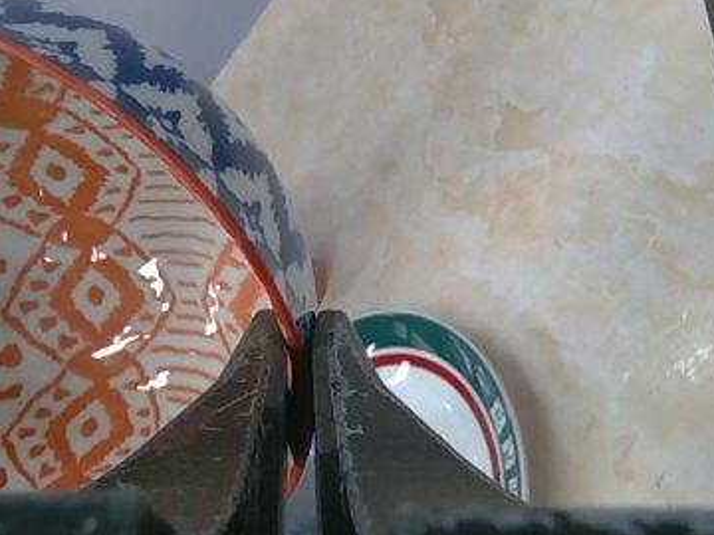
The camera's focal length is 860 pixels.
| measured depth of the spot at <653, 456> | 36.3 centimeters |
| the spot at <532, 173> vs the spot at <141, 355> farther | the spot at <532, 173> |
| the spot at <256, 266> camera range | 12.4 centimeters |
